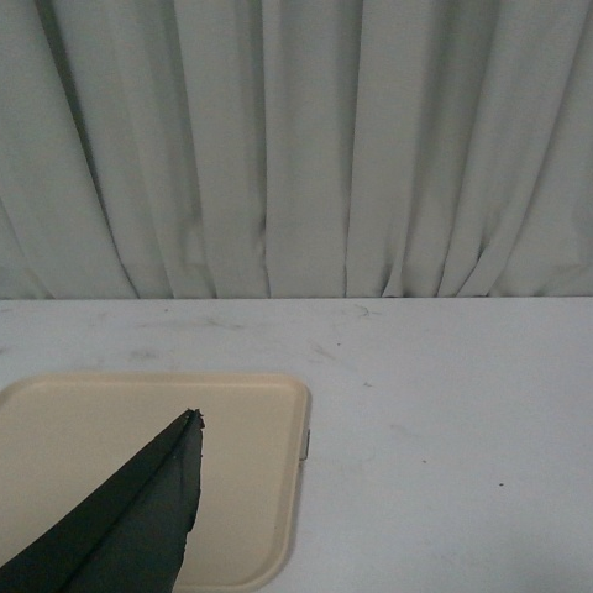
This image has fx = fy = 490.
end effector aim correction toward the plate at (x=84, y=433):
left by 0.244 metres; down by 0.257 metres
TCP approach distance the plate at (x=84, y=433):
0.250 metres
